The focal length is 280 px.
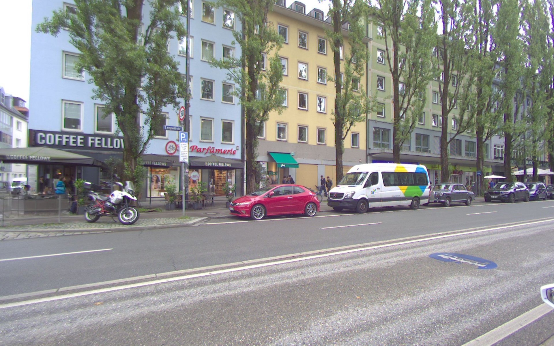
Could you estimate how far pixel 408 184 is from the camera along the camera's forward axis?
16.4 metres

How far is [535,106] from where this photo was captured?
33189 millimetres

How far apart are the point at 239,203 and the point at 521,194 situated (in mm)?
25355

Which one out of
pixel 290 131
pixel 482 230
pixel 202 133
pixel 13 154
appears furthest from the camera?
pixel 290 131

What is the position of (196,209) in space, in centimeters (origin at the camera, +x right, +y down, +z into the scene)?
(-401, 160, 1384)

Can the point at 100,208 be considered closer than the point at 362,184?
Yes

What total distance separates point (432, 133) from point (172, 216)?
3541 centimetres

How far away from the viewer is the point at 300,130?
32085 mm

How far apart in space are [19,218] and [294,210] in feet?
34.2

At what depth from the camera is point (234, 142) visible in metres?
23.2

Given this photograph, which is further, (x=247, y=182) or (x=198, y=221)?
(x=247, y=182)

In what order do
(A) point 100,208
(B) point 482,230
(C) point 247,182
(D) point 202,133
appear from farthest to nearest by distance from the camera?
(D) point 202,133 > (C) point 247,182 > (A) point 100,208 > (B) point 482,230

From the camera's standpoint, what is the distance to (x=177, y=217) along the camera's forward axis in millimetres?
10762

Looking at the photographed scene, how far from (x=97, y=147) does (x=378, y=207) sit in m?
17.9

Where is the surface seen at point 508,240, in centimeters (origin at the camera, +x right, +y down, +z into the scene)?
(517, 142, 640)

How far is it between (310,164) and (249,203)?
16106 mm

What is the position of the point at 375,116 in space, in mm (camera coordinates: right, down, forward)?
(10729, -6220, 31560)

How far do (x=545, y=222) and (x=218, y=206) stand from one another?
1354 centimetres

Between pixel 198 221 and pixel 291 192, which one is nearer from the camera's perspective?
pixel 198 221

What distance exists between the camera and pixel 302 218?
11250 mm

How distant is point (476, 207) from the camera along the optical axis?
52.6ft

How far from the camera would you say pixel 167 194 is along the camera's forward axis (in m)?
14.3

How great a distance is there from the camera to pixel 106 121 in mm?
18761
